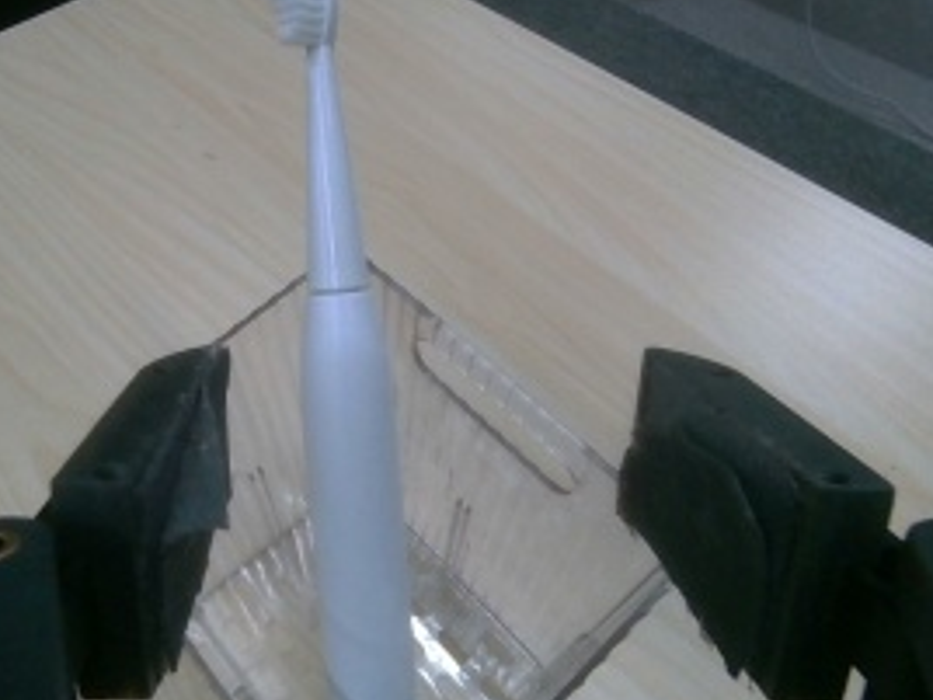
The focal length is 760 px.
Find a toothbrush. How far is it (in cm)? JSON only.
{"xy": [342, 367], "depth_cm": 18.4}
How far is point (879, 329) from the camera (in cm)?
32.1
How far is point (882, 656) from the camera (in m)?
0.07
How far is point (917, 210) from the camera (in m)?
1.25
